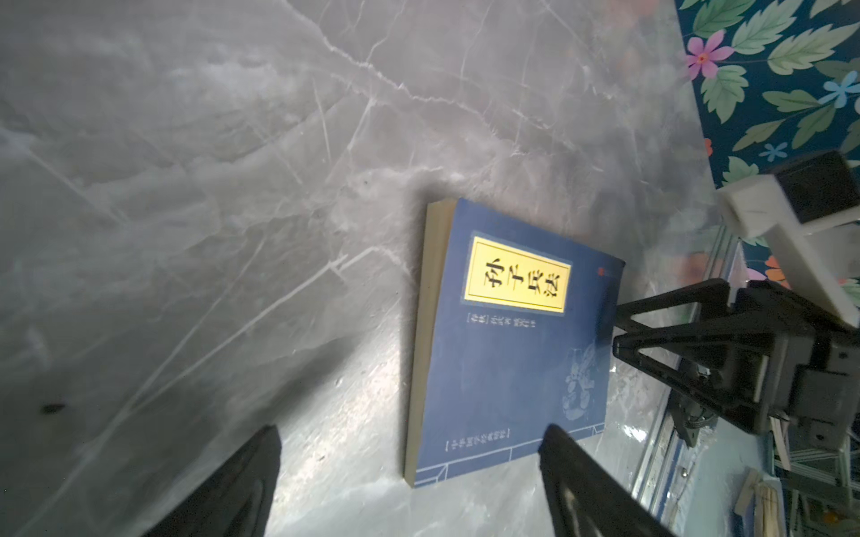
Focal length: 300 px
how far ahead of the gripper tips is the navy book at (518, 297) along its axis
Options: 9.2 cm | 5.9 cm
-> 9.2 cm
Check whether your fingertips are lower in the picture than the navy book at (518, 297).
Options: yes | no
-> yes
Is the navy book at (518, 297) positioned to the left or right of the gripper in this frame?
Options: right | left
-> right
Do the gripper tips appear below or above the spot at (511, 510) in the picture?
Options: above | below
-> above
